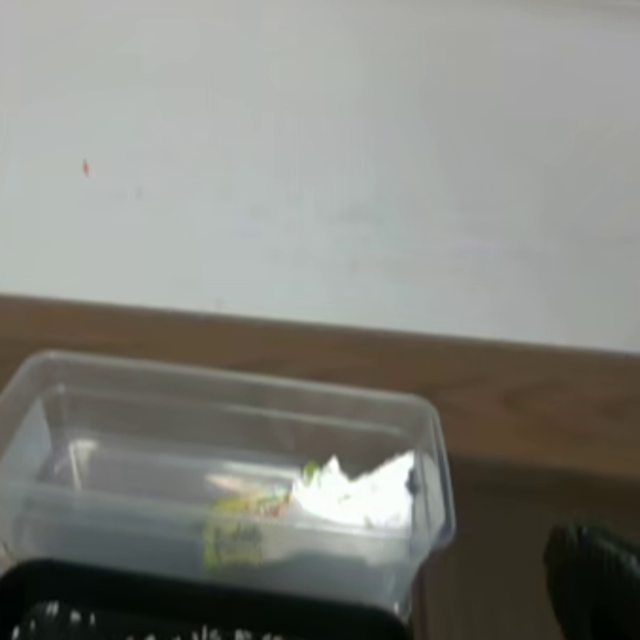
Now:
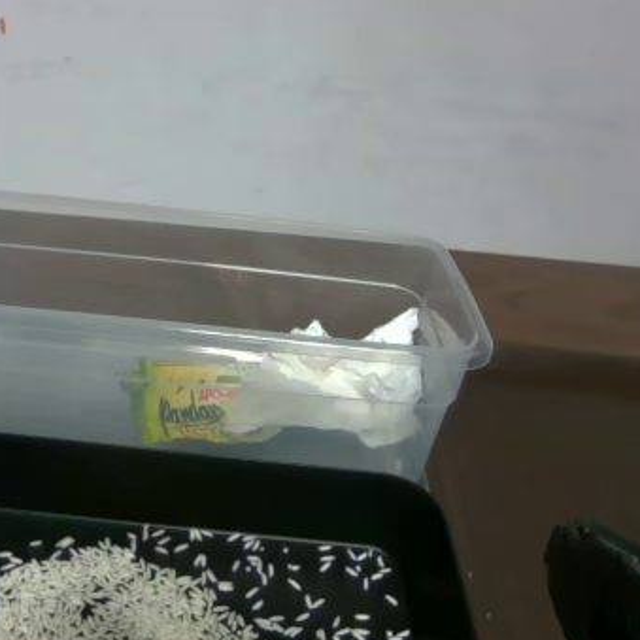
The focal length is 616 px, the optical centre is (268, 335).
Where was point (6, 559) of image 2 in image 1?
out of view
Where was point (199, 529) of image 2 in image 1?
[242, 630]
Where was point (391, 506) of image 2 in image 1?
[380, 627]
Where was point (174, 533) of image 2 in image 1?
[224, 633]
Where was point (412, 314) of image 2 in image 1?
[409, 454]
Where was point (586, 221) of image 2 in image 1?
[587, 320]
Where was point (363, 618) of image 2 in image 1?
out of view
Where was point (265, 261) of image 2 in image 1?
[297, 407]
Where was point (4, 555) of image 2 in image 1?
out of view
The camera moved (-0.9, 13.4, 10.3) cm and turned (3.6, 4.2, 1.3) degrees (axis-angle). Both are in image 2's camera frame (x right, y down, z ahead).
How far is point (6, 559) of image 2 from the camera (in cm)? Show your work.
In image 1: out of view, so can't triangulate
Estimated depth: about 27.2 cm
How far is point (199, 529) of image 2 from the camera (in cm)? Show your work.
In image 1: (242, 630)
Lens distortion: small
With the camera's turn undone = (242, 630) rotated by (-3.6, -4.2, -1.3) degrees = (202, 682)
Shift in y = 682 - 529 = 153 px
Pixels from centre = 682 - 335 = 347 px
Depth = (focal length * move down - pixels from centre * move ahead) / shift = (616 * 13.4 - 347 * 10.3) / 153 = (8254.4 - 3574.1) / 153 = 4680.3 / 153 = 30.6 cm
